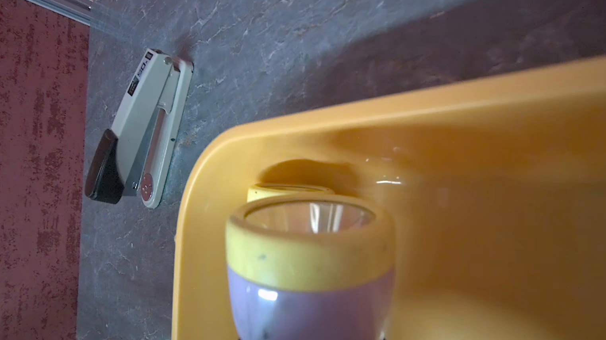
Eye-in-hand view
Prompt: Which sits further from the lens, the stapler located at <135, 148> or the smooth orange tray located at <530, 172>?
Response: That's the stapler.

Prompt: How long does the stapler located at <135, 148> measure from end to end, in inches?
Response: Best guess, 5 in.

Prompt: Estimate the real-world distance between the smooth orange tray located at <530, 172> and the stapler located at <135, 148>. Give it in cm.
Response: About 30 cm apart.

